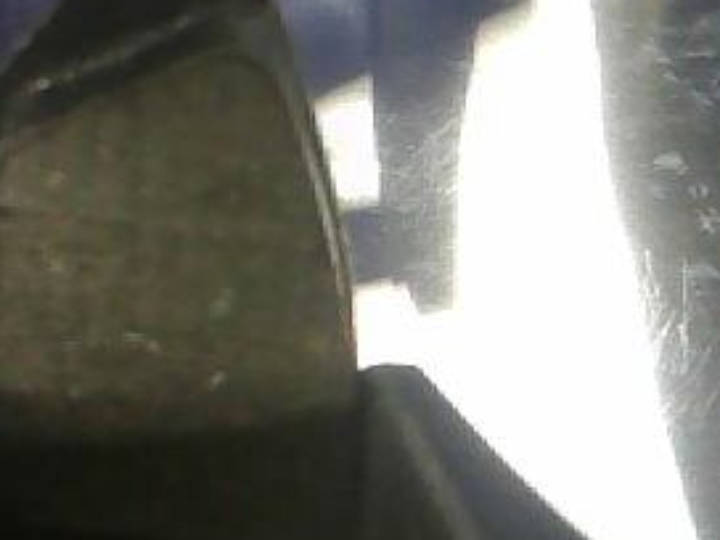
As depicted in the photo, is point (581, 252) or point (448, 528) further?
point (581, 252)

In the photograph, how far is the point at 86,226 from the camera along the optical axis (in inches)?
4.20

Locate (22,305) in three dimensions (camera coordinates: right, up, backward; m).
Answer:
(-0.028, -0.003, -0.107)

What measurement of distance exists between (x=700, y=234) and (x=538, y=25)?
0.10 m

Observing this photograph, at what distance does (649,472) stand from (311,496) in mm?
295

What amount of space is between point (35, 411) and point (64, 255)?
0.01 metres

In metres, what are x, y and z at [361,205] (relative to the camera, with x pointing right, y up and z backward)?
(0.000, 0.021, -0.431)

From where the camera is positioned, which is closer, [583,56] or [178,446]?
[178,446]

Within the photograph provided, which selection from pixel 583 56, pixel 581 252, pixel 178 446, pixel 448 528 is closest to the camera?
pixel 448 528

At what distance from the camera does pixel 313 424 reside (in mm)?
113

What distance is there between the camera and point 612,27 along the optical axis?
1.677 ft

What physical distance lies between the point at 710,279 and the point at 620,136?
6.2 cm

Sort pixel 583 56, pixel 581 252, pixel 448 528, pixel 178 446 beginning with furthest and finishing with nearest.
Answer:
pixel 583 56 > pixel 581 252 > pixel 178 446 > pixel 448 528

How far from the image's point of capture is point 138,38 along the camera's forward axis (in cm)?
10.4

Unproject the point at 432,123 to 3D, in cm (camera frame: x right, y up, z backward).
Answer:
(2.5, 5.1, -46.1)

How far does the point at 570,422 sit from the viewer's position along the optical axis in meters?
0.40

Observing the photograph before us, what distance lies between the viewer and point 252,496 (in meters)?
0.12

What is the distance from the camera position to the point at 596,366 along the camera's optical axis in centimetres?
41.6

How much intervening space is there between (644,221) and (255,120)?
0.36m

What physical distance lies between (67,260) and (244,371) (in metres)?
0.02

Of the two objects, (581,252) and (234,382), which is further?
(581,252)

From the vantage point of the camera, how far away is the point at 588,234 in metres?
0.45

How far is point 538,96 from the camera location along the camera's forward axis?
47.9 cm
